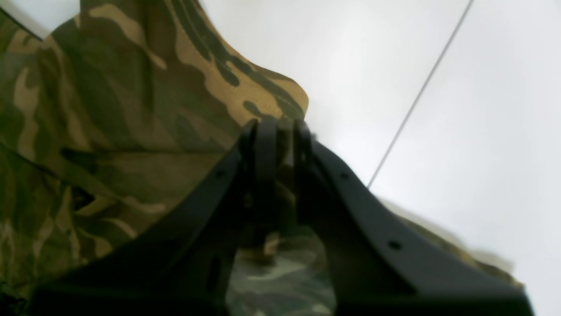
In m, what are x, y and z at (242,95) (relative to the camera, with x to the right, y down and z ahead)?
(-0.020, -0.031, 0.121)

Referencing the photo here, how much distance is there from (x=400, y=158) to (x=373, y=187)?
0.88 inches

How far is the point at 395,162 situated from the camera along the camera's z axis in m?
0.137

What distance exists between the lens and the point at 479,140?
128 millimetres

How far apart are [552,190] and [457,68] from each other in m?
0.086

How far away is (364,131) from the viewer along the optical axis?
0.136m

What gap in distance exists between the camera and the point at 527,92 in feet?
0.395

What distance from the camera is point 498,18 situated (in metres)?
0.116

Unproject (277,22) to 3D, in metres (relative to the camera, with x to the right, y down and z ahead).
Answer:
(-0.002, -0.073, 0.130)

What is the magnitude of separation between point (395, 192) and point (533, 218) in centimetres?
7.6

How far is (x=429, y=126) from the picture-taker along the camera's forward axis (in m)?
0.130

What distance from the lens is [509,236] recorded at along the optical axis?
0.136 metres

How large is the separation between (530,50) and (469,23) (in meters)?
0.033

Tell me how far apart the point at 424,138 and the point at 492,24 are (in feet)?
0.205

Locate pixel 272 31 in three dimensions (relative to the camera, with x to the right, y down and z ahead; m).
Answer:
(-0.005, -0.069, 0.131)

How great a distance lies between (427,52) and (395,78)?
2.0 cm

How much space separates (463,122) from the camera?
0.128 meters

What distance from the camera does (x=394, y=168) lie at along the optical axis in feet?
0.452
